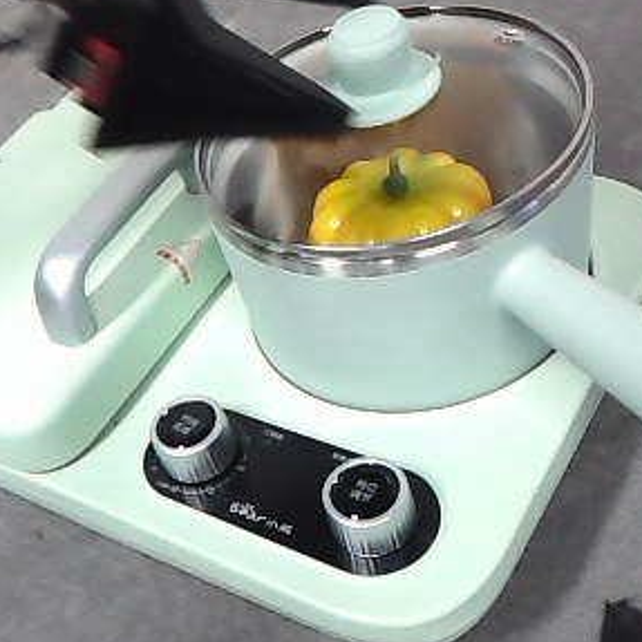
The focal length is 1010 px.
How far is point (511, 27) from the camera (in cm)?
41.6
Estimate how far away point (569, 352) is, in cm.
36.2
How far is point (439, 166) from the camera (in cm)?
43.5
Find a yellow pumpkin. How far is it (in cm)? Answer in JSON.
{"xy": [410, 193], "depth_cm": 42.9}
